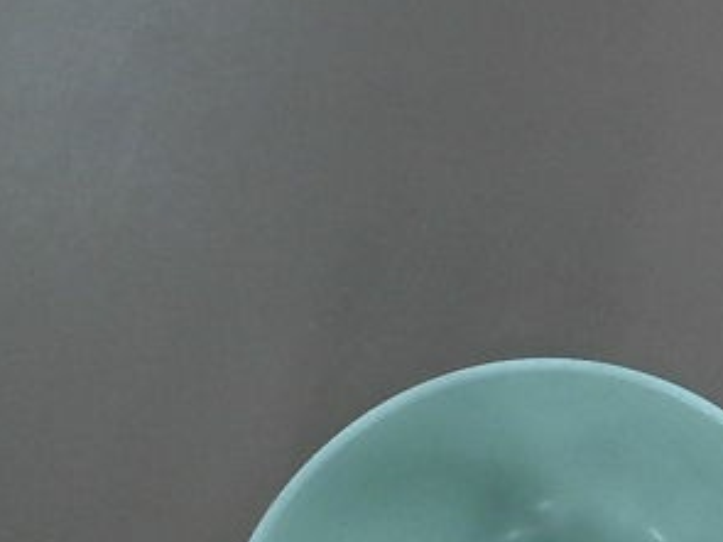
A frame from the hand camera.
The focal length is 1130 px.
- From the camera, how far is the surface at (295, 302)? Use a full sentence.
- From where the picture was taken, the surface at (295, 302) is about 0.342 meters away.
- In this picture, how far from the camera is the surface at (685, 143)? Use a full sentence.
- From the viewpoint of this photo, the surface at (685, 143) is 0.330 meters away.
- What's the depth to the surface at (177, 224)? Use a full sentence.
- Relative to the camera, the surface at (177, 224) sits at a depth of 0.370 meters.
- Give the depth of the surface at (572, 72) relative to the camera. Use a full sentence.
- Seen from the camera, the surface at (572, 72) lies at a depth of 0.355 meters.
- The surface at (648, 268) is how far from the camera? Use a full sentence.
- The depth of the surface at (648, 268) is 0.314 meters.
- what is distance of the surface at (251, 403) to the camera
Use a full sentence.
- Relative to the camera, the surface at (251, 403) sits at a depth of 0.329 meters.
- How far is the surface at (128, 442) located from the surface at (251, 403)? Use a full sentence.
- The direct distance between the surface at (128, 442) and the surface at (251, 403) works out to 0.038 meters.
